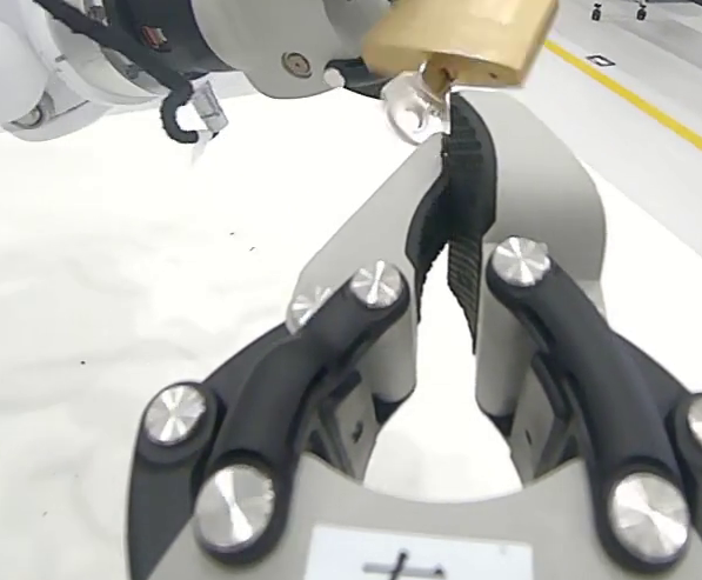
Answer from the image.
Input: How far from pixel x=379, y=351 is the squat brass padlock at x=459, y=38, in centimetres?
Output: 9.1cm
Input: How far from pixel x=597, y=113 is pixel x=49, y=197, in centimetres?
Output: 219.9cm
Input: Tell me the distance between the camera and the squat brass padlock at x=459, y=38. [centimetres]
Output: 13.7cm
